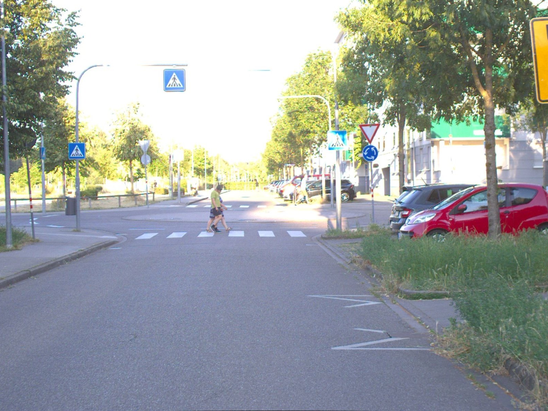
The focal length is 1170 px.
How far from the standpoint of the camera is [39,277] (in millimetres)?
20800

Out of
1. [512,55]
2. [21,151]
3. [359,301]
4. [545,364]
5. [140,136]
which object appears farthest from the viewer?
[140,136]

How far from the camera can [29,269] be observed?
2101 cm

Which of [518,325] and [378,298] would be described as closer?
[518,325]

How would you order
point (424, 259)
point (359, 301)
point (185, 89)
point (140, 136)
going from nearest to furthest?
point (359, 301) → point (424, 259) → point (185, 89) → point (140, 136)

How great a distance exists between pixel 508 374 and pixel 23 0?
2192 cm

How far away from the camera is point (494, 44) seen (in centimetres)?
2342

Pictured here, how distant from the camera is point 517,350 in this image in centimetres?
894

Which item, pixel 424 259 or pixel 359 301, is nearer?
pixel 359 301

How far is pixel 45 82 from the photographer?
29.1 meters

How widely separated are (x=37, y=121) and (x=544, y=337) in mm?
23395

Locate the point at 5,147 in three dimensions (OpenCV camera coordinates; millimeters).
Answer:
(-6788, -1449, 29678)

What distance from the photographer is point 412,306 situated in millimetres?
14889

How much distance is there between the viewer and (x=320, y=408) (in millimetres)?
7968

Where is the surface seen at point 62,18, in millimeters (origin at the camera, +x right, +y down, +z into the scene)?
(-5326, -4685, 29562)

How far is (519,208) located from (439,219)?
5.62 ft

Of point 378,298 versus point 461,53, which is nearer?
point 378,298

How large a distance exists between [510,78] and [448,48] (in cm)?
143

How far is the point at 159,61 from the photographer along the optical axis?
4292 centimetres

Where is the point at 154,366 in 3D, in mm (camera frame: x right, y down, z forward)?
(-994, 1334, 9773)

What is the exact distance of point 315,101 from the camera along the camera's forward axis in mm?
69085

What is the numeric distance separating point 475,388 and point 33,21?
23662mm

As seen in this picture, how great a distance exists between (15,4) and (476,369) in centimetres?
2133
